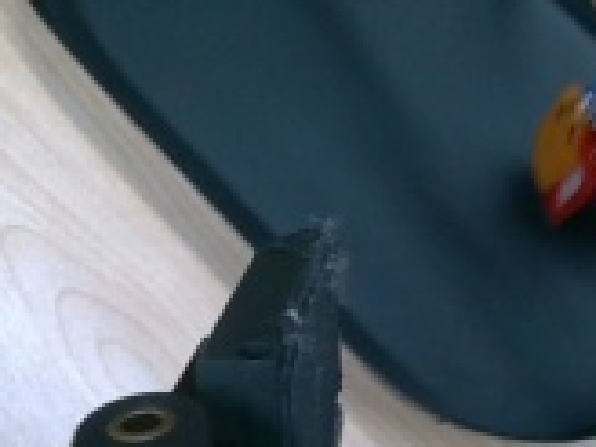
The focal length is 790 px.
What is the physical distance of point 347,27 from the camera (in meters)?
0.288

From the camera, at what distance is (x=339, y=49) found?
0.938ft

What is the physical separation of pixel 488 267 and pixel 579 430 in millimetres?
62

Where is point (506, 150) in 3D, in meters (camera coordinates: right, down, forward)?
(0.074, -0.026, 0.272)

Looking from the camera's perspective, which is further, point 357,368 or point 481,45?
point 481,45

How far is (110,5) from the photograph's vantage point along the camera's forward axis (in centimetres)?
29.3

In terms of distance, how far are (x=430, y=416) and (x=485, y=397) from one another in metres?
0.019

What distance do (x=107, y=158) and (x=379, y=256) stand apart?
9.8 cm

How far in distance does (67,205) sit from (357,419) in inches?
4.75

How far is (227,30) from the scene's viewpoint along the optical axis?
0.290 meters

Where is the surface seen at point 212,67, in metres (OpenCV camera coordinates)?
(-0.028, -0.054, 0.287)

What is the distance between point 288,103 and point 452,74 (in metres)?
0.059

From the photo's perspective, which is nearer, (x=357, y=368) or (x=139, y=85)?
(x=357, y=368)

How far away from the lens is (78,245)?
276 mm

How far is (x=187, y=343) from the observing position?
26.5 cm

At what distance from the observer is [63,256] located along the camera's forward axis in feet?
0.904

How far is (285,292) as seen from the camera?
0.087 m

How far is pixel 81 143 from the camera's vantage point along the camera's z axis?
285 millimetres

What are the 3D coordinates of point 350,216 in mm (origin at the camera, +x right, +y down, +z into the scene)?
(19, -2, 271)

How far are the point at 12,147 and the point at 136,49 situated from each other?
0.175 feet
